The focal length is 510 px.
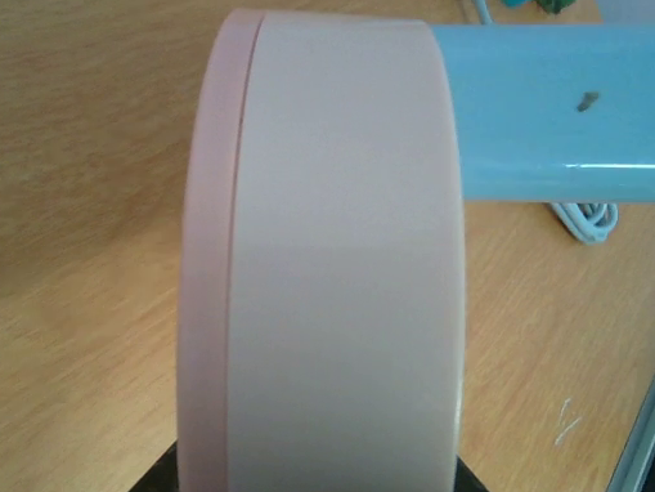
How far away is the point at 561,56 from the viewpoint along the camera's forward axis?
7.3cm

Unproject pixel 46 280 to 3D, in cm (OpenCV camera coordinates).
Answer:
(-10.4, 1.3, 18.1)

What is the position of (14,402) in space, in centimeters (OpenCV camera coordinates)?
(-10.8, 5.4, 16.7)

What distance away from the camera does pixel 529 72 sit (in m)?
0.073

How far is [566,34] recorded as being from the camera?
0.075 m

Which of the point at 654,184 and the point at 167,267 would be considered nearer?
the point at 654,184

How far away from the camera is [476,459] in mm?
312

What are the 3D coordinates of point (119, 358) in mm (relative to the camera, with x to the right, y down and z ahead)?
(-81, 44, 191)

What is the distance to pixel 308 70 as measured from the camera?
0.066m

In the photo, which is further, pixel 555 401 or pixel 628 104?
pixel 555 401

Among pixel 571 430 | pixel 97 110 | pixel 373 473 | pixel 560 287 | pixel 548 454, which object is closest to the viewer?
pixel 373 473

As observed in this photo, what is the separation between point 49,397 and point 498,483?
275 millimetres

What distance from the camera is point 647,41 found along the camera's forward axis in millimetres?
74

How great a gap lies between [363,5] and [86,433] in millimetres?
284

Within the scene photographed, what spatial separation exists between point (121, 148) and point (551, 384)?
0.339 meters

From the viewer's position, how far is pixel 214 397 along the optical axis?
54mm

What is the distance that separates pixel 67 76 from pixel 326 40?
0.560 ft

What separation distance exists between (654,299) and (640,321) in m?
0.047

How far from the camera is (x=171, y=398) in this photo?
7.92 inches

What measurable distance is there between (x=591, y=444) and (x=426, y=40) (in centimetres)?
42.7

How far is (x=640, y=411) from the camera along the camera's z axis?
18.29 inches

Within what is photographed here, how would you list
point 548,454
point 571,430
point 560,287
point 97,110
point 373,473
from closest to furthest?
point 373,473 < point 97,110 < point 548,454 < point 571,430 < point 560,287

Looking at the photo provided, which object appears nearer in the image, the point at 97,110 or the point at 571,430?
the point at 97,110
